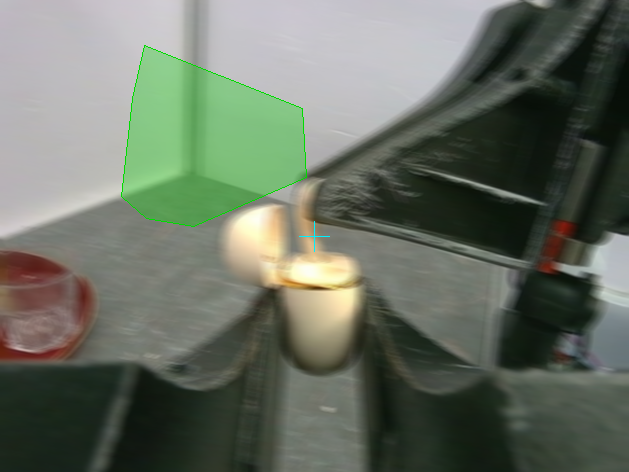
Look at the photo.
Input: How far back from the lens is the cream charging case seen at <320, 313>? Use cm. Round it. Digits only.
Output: 11
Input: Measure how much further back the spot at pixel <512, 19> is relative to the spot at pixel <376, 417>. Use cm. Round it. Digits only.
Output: 8
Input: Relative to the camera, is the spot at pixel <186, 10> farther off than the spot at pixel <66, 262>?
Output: yes
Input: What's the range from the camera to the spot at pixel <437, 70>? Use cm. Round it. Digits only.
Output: 74
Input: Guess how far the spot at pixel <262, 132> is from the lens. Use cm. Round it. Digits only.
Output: 93
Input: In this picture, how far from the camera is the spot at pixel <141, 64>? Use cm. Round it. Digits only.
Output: 82
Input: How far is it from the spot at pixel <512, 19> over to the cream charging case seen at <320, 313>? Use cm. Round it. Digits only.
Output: 14
